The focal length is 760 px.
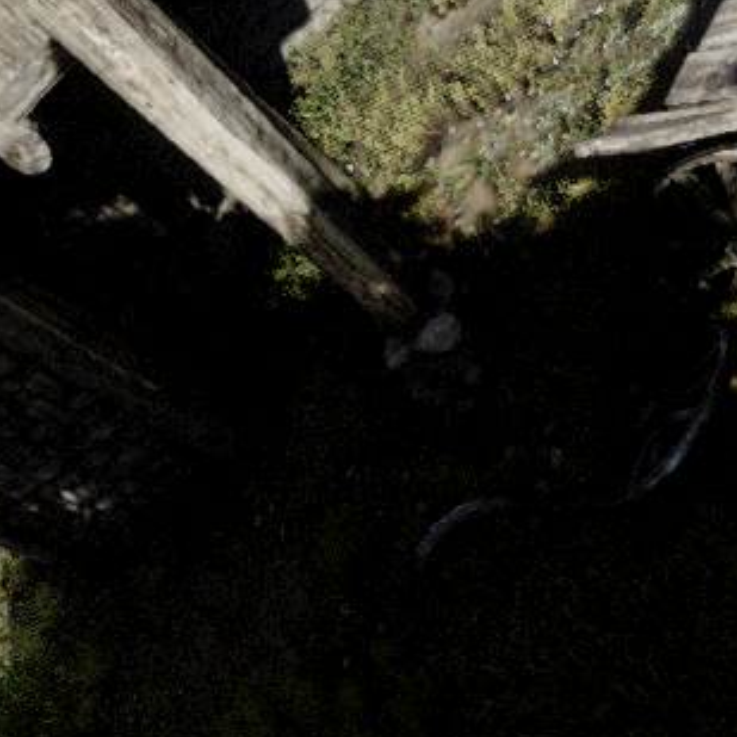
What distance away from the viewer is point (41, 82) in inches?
192

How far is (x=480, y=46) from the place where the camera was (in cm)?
684

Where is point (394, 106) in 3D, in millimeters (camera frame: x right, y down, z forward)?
(275, -2318, 7782)

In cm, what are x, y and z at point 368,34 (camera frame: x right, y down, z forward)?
(4, -336, 897)

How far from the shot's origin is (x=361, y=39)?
8.89m

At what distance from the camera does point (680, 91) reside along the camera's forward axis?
173 inches

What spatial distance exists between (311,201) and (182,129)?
698 mm

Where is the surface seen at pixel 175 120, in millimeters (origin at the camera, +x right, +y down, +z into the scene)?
(-877, -1077, 3879)

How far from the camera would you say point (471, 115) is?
687cm

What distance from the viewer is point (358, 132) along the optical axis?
7.88 meters

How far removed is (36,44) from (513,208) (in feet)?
10.5

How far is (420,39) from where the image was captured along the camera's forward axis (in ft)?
26.6

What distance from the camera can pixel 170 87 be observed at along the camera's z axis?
12.3 ft

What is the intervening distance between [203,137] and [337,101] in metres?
4.45

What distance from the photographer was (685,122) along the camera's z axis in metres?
3.72
